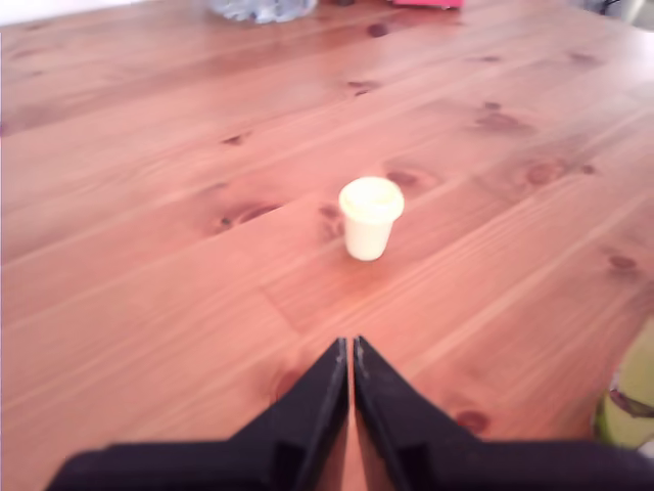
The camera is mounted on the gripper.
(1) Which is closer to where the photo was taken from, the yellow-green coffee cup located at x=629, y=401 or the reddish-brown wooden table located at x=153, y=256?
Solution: The yellow-green coffee cup is closer.
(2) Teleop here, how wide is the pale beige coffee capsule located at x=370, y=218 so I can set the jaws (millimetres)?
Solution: Best guess: 34 millimetres.
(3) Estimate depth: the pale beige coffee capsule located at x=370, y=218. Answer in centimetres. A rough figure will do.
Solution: It's about 25 centimetres away.
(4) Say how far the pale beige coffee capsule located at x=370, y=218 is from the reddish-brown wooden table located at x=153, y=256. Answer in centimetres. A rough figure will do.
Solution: 13 centimetres or so.
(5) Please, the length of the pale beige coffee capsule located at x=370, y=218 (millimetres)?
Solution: close to 50 millimetres
